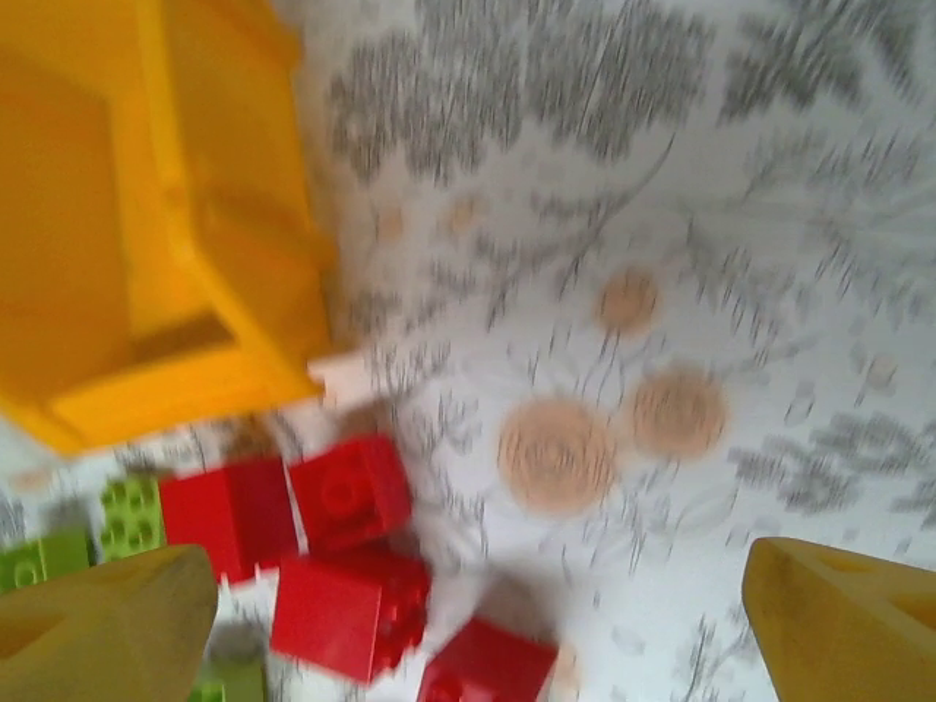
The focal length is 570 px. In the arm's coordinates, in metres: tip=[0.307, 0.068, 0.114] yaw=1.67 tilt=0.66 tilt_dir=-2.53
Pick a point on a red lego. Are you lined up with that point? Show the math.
Red lego: at (231, 511)
Spot straight below the gripper: (586, 495)
Gap right in the picture ≈ -0.116 m
Gap up in the picture ≈ -0.005 m
Picture right, in the arm's axes = (cos(yaw), sin(yaw)) = (cos(1.67), sin(1.67)) = (-0.099, 0.995)
Picture up, in the arm's axes = (-sin(yaw), cos(yaw)) = (-0.995, -0.099)
Move = gap right * picture right + gap up * picture up = -0.116 * (-0.099, 0.995) + (-0.005) * (-0.995, -0.099) = (0.016, -0.115) m
Goal = tip + move = (0.307, 0.068) + (0.016, -0.115) = (0.323, -0.047) m
Length of the move = sqrt(0.016^2 + (-0.115)^2) = 0.116 m
Lined up (within 0.02 m)? 0.116 >= 0.02, so no
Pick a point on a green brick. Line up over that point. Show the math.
Green brick: at (135, 530)
Spot straight below the gripper: (586, 495)
Gap right in the picture ≈ -0.183 m
Gap up in the picture ≈ -0.017 m
Picture right, in the arm's axes = (cos(yaw), sin(yaw)) = (cos(1.67), sin(1.67)) = (-0.099, 0.995)
Picture up, in the arm's axes = (-sin(yaw), cos(yaw)) = (-0.995, -0.099)
Move = gap right * picture right + gap up * picture up = -0.183 * (-0.099, 0.995) + (-0.017) * (-0.995, -0.099) = (0.035, -0.180) m
Goal = tip + move = (0.307, 0.068) + (0.035, -0.180) = (0.342, -0.112) m
Length of the move = sqrt(0.035^2 + (-0.180)^2) = 0.183 m
Lined up to begin with (within 0.02 m)? 0.183 >= 0.02, so no
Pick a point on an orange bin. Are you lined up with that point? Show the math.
Orange bin: at (132, 340)
Spot straight below the gripper: (586, 495)
Gap right in the picture ≈ -0.195 m
Gap up in the picture ≈ 0.064 m
Picture right, in the arm's axes = (cos(yaw), sin(yaw)) = (cos(1.67), sin(1.67)) = (-0.099, 0.995)
Picture up, in the arm's axes = (-sin(yaw), cos(yaw)) = (-0.995, -0.099)
Move = gap right * picture right + gap up * picture up = -0.195 * (-0.099, 0.995) + 0.064 * (-0.995, -0.099) = (-0.044, -0.200) m
Goal = tip + move = (0.307, 0.068) + (-0.044, -0.200) = (0.263, -0.132) m
Length of the move = sqrt((-0.044)^2 + (-0.200)^2) = 0.205 m
Lined up (within 0.02 m)? 0.205 >= 0.02, so no
